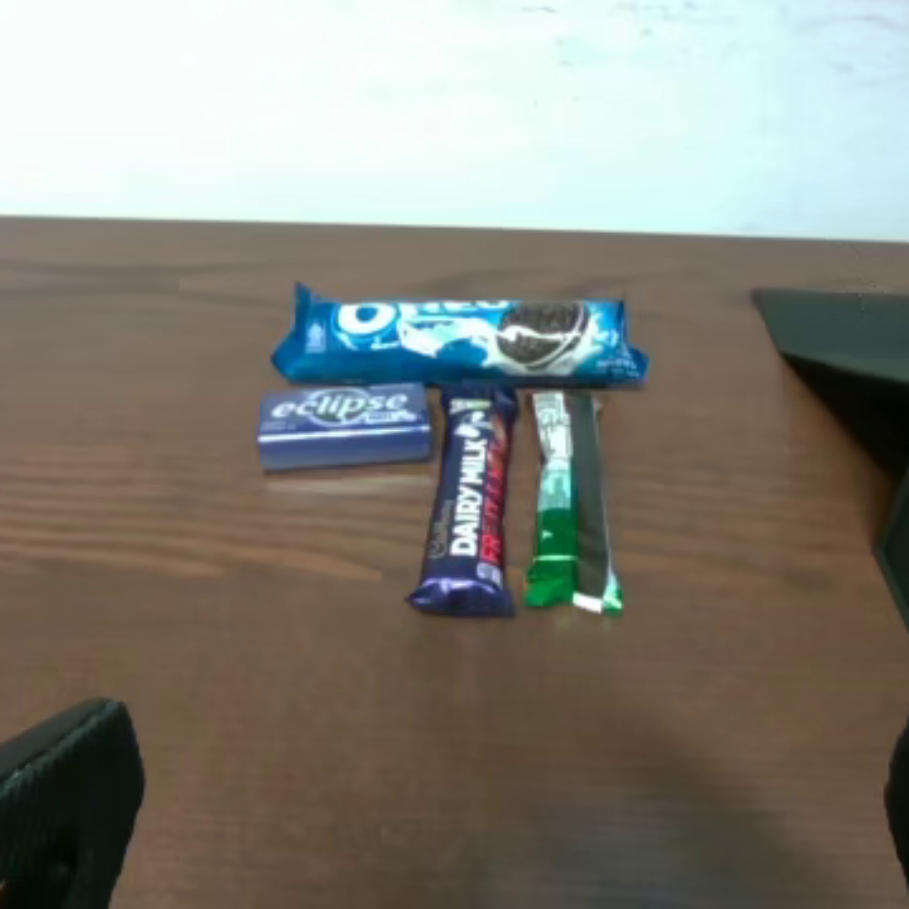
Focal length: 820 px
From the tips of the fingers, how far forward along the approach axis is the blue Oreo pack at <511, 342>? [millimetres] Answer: 322 millimetres
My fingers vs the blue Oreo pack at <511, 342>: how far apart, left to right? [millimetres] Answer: 1 millimetre to the right
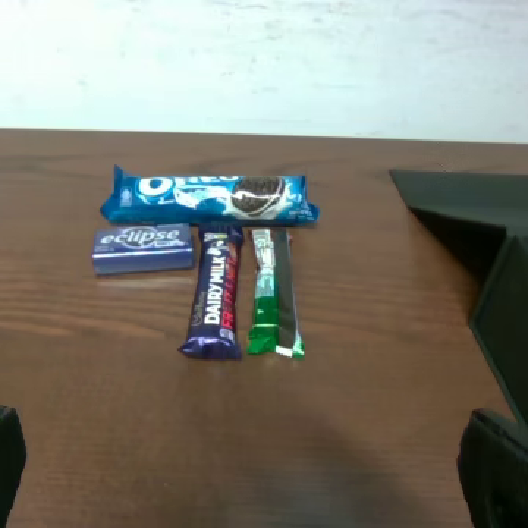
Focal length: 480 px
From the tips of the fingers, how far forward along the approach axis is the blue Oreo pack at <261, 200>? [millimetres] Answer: 321 millimetres
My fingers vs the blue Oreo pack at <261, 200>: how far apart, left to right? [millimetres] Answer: 20 millimetres to the right
